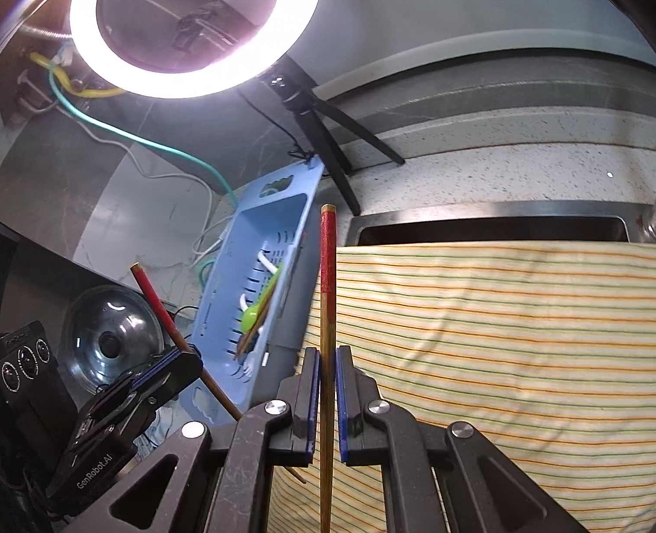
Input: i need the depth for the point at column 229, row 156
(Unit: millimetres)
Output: Depth: 478 millimetres.
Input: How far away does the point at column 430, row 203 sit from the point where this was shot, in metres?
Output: 0.309 metres.
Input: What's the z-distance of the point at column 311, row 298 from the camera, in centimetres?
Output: 32.0 centimetres, roughly.
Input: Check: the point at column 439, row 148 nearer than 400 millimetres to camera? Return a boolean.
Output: true
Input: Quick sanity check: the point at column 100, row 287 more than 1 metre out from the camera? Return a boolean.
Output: false
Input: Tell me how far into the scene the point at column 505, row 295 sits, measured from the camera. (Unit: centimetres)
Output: That's 18.1 centimetres.
